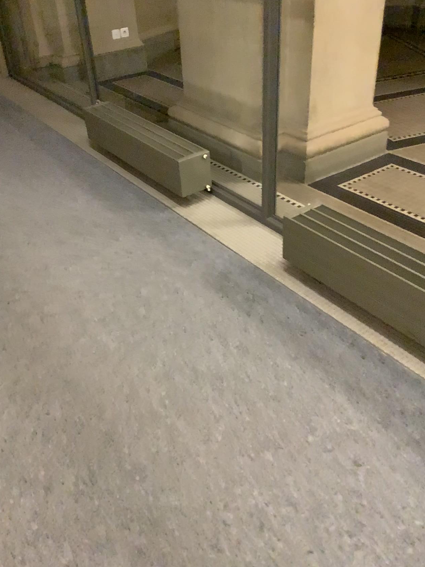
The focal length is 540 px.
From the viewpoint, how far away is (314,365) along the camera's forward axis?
1897 mm

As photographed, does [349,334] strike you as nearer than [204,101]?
Yes

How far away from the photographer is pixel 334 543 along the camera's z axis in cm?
139

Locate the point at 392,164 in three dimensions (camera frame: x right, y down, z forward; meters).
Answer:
(1.11, -0.73, 3.30)

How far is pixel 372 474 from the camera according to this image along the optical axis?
1.54 meters

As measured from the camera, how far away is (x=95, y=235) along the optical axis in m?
2.74

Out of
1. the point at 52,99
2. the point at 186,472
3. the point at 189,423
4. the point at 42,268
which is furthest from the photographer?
the point at 52,99

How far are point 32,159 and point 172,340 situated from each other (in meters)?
2.20

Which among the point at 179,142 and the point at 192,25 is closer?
the point at 179,142

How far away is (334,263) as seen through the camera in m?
2.04

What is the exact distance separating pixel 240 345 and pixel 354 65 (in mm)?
1945

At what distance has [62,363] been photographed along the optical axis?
1.97 meters

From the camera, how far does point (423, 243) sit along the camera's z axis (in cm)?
247

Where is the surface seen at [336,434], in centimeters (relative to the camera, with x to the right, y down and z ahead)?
(38, 46, 166)

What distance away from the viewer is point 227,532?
1423mm

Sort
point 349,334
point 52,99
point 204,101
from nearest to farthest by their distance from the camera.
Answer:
point 349,334 < point 204,101 < point 52,99

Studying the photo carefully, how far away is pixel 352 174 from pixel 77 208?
1.62 meters

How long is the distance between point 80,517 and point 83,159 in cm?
262

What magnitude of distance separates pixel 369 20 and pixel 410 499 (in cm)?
256

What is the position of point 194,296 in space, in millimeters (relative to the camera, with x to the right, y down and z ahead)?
(-75, 56, 2266)

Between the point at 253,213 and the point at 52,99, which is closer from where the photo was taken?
the point at 253,213

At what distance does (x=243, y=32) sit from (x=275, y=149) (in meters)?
0.67

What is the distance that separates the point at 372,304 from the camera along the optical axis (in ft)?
6.50
